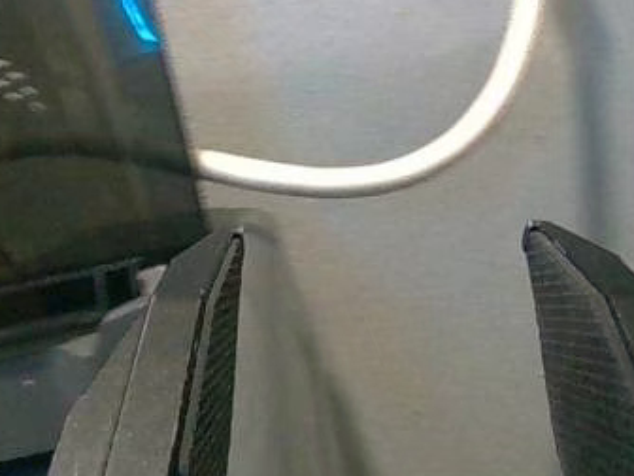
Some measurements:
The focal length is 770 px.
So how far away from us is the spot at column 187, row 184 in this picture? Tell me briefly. Depth: 16.6 inches.
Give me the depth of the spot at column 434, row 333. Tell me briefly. Somewhere near 24.9 inches.
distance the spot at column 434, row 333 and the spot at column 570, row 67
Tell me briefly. They're about 9.3 inches apart.
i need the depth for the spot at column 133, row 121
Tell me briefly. 16.3 inches or so.
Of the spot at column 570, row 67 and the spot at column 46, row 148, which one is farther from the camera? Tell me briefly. The farther one is the spot at column 570, row 67.
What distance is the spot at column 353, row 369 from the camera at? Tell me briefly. 25.4 inches or so.
